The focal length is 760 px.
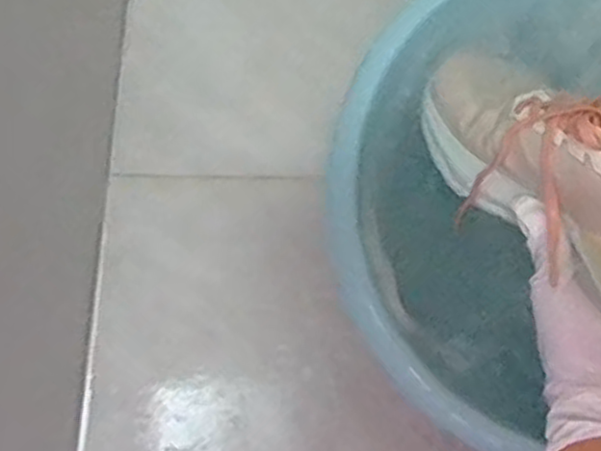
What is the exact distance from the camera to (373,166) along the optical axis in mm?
474

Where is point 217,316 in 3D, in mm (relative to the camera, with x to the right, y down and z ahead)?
(-59, 66, 580)

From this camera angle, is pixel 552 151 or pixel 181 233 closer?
pixel 552 151

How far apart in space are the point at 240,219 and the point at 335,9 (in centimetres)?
18.8

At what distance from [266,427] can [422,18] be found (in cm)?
31.0

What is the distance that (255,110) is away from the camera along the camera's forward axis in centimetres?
60.8

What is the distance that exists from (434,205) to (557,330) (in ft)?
0.381

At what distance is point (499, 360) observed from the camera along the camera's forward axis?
44.6 centimetres

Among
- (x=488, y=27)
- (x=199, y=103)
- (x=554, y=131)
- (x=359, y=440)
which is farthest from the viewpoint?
(x=199, y=103)

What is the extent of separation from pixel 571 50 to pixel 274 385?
0.320 meters

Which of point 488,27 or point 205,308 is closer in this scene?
point 488,27

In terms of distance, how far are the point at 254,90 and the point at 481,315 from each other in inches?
10.51

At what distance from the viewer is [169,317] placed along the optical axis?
584mm

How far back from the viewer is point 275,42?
615 mm

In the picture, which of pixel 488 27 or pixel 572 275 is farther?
pixel 488 27

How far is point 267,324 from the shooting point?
22.76 inches

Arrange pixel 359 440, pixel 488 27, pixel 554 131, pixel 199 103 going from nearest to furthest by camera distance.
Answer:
pixel 554 131 < pixel 488 27 < pixel 359 440 < pixel 199 103

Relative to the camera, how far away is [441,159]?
1.589 feet

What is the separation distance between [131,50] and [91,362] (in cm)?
24.7

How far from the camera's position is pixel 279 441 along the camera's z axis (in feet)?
1.854

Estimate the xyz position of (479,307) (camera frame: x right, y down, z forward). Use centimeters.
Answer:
(11.0, 5.1, 46.1)

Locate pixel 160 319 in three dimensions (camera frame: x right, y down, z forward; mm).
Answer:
(-100, 68, 585)

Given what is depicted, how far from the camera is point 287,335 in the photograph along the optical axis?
577mm
